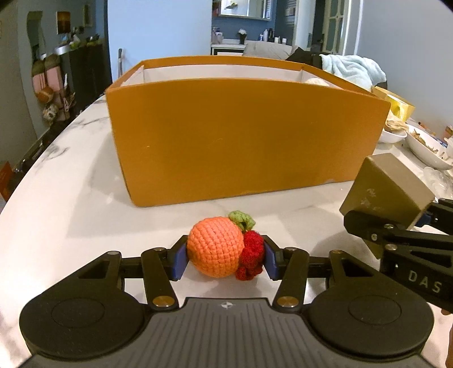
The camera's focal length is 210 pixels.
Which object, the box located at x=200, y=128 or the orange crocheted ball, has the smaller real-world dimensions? orange crocheted ball
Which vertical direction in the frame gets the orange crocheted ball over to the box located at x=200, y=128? up
